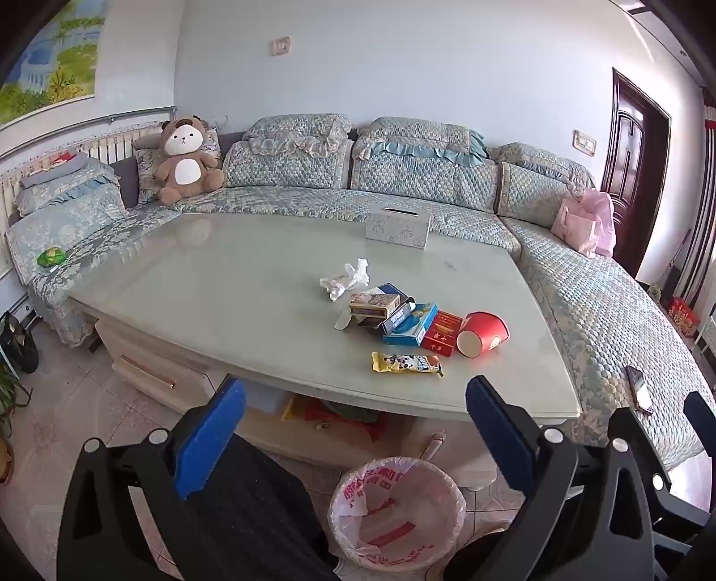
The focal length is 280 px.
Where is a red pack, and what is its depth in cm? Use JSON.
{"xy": [443, 333], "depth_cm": 45.9}
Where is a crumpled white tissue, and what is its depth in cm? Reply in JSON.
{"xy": [347, 278], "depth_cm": 56.4}
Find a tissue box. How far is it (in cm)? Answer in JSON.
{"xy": [398, 228], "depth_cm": 78.6}
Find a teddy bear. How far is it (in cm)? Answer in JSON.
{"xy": [186, 156], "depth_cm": 146.4}
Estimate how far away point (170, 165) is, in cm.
141.5
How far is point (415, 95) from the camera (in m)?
1.517
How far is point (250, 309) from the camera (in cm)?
52.1
